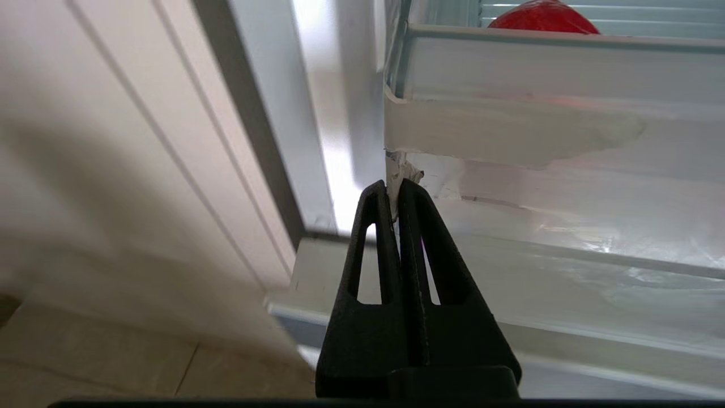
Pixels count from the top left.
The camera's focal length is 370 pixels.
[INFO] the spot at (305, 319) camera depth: 26.4 cm.
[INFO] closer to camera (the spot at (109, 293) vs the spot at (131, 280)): The spot at (131, 280).
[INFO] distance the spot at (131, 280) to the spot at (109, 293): 12.6 cm.
